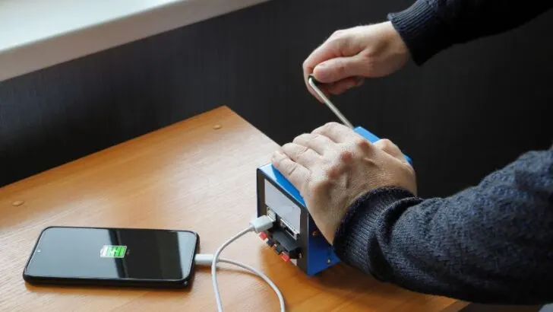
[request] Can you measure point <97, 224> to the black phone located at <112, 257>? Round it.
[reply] That's roughly 6 cm.
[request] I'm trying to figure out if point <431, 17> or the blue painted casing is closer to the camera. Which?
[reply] The blue painted casing is in front.
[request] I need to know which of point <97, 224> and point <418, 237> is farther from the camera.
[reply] The more distant is point <97, 224>.
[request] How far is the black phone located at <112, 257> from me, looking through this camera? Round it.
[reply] It's 91 cm away.
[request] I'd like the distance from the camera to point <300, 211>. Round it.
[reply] 88 cm from the camera.
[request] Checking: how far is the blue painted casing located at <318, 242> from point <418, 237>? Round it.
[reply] They're about 12 cm apart.
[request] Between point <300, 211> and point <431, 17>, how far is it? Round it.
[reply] 28 cm or so.
